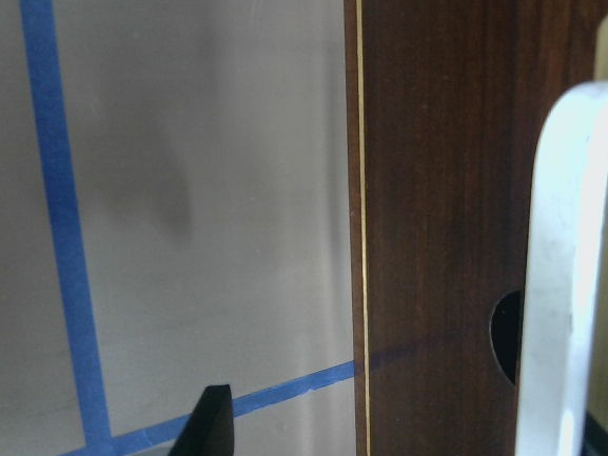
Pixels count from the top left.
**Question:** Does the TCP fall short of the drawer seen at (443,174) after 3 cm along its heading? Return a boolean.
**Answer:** true

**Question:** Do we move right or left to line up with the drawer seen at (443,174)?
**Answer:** right

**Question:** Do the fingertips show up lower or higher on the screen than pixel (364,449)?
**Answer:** higher

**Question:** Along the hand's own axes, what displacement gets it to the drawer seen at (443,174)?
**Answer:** 2.8 cm to the right, 7.1 cm up and 4.0 cm forward

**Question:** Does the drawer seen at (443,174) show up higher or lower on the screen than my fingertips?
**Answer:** higher

